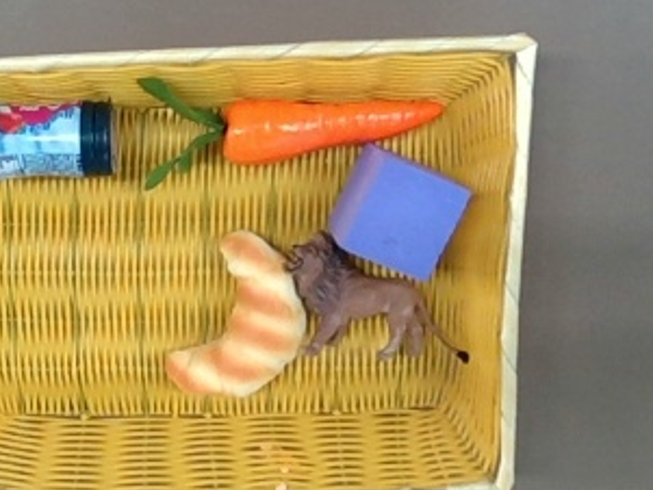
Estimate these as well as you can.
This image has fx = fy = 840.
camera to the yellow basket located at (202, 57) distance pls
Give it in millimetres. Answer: Somewhere near 478 mm.
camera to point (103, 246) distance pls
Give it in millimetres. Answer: Somewhere near 561 mm.
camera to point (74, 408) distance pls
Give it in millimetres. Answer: Somewhere near 588 mm.
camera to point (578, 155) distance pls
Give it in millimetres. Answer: Somewhere near 582 mm.
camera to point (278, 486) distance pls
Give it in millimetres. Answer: Somewhere near 555 mm.
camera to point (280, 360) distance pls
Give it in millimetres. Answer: Somewhere near 559 mm.
